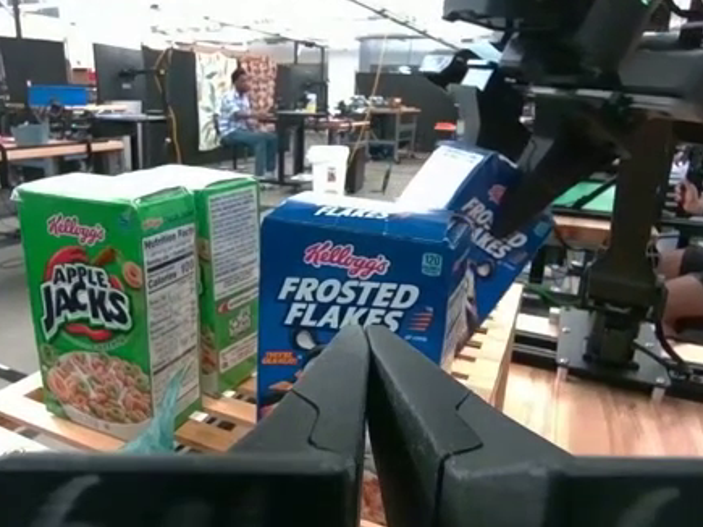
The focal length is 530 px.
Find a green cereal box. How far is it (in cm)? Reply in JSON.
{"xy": [109, 231], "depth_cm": 23.0}
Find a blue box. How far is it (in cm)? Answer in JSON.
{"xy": [362, 257], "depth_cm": 19.0}
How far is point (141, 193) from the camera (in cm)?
23.7
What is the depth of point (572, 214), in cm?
155.5
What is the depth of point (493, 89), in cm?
30.8
